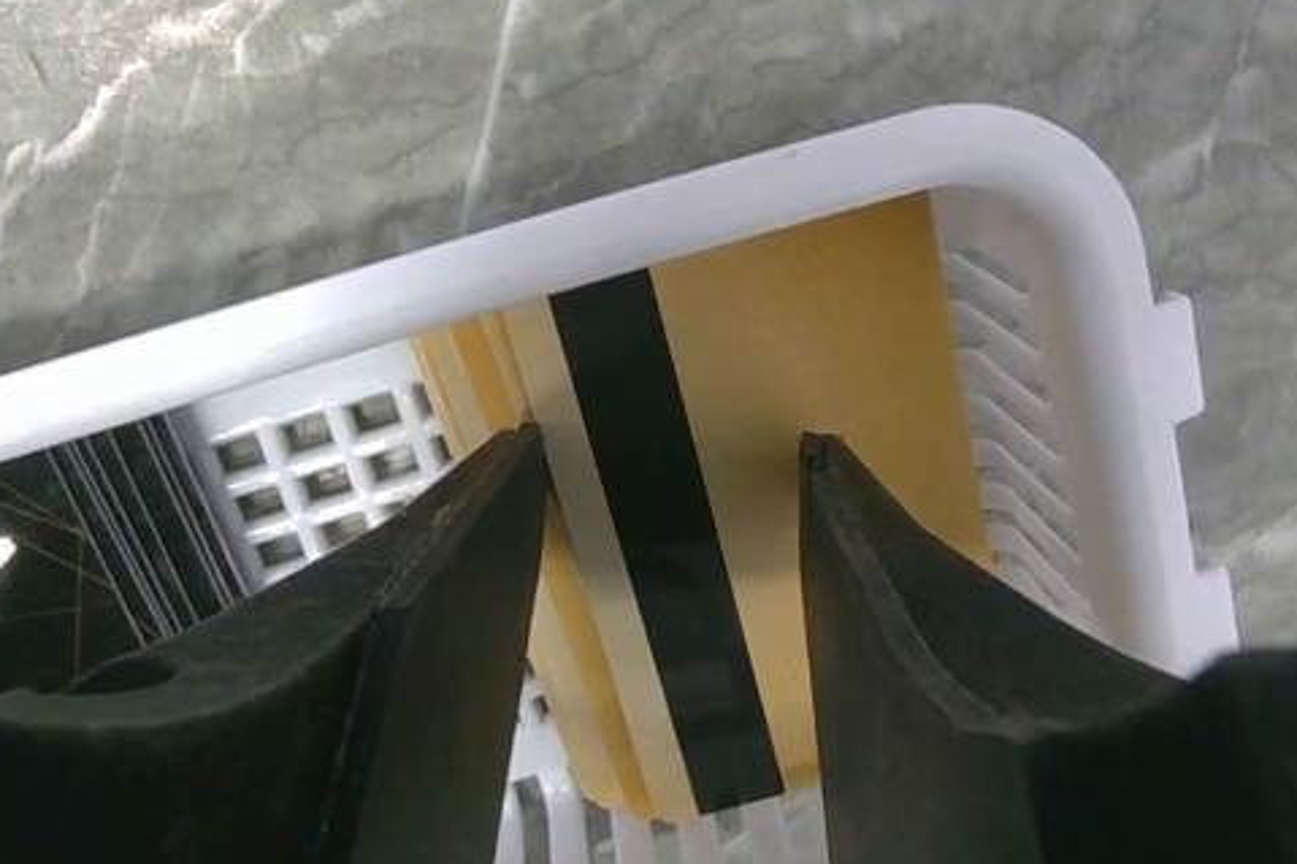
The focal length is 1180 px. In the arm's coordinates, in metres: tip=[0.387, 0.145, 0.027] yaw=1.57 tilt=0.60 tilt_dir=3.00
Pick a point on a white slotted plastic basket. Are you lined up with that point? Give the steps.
White slotted plastic basket: pixel (1073, 391)
Spot straight below the gripper: (661, 437)
Offset right in the picture ≈ 0.056 m
Offset up in the picture ≈ 0.005 m
Picture right, in the arm's axes = (cos(yaw), sin(yaw)) = (cos(1.57), sin(1.57)) = (0.001, 1.000)
Picture up, in the arm's axes = (-sin(yaw), cos(yaw)) = (-1.000, 0.001)
Move = offset right × picture right + offset up × picture up = 0.056 × (0.001, 1.000) + 0.005 × (-1.000, 0.001) = (-0.005, 0.056) m
Goal = tip + move = (0.387, 0.145) + (-0.005, 0.056) = (0.382, 0.201) m
Length of the move = √((-0.005)² + 0.056²) = 0.056 m
Lined up (within 0.02 m)? 0.056 ≥ 0.02, so no
